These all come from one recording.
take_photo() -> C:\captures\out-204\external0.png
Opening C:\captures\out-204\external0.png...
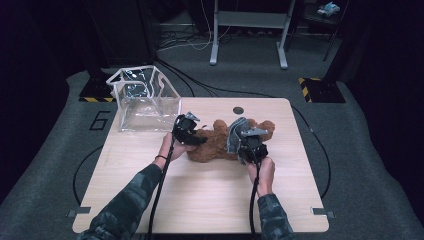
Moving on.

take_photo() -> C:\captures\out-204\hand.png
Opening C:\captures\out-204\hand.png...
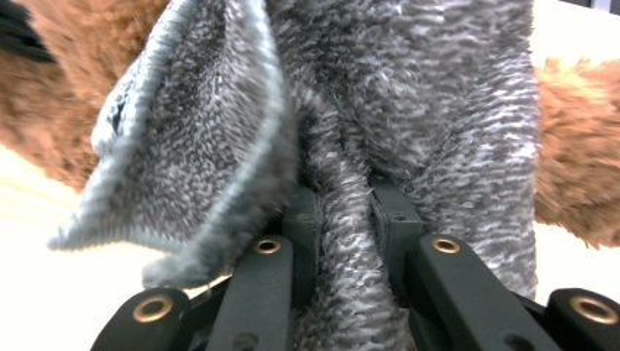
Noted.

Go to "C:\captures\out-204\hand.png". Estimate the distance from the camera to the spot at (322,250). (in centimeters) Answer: 8.4 centimeters
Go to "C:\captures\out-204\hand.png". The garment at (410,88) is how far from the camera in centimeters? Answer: 8.4 centimeters
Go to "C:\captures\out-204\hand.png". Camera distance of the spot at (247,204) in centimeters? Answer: 7.7 centimeters
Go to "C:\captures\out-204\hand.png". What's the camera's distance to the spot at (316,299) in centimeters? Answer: 7.9 centimeters
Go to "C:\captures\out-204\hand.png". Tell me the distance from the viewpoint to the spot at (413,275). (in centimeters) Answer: 7.4 centimeters
